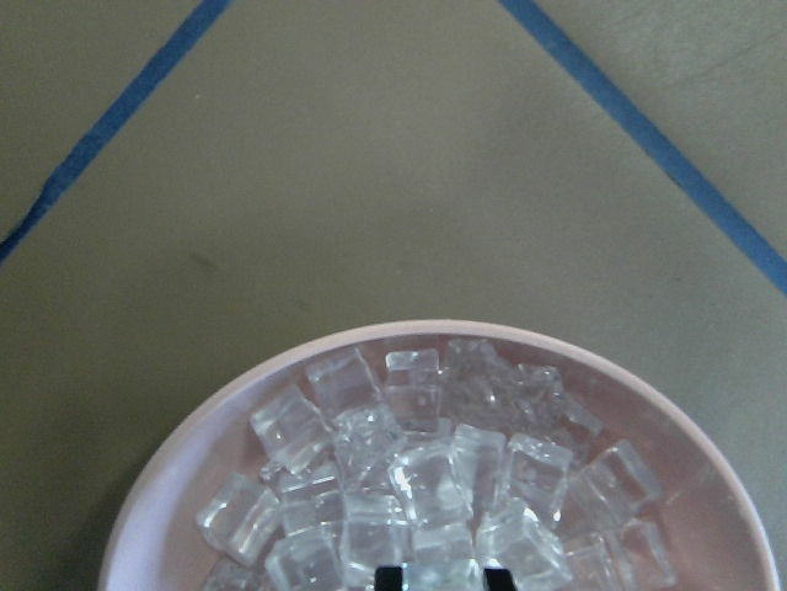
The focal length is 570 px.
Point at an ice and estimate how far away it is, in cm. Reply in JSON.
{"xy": [239, 520], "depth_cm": 21.3}
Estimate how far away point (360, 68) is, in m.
0.243
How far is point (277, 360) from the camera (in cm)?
15.8
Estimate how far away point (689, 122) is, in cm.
24.1
